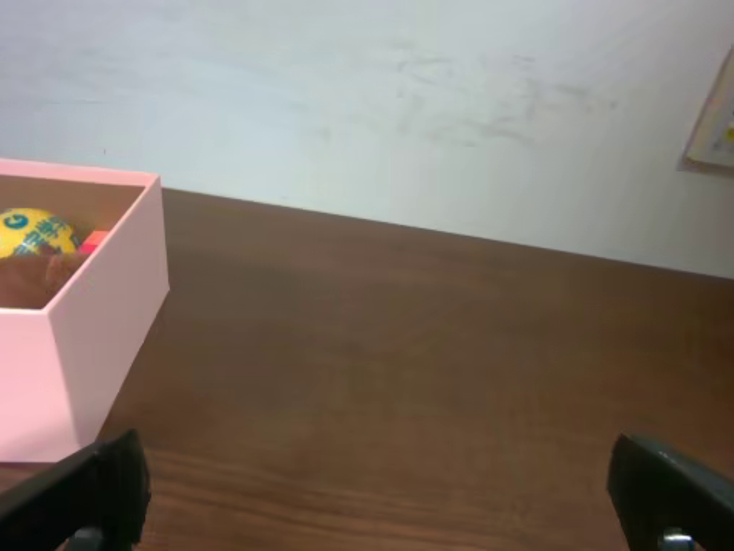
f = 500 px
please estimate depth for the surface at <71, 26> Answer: I'd estimate 549 millimeters.
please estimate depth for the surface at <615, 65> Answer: I'd estimate 520 millimeters.
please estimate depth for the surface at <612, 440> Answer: I'd estimate 345 millimeters.
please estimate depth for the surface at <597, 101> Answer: I'd estimate 539 millimeters.
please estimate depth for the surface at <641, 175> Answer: I'd estimate 575 millimeters.
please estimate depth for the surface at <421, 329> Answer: I'd estimate 431 millimeters.
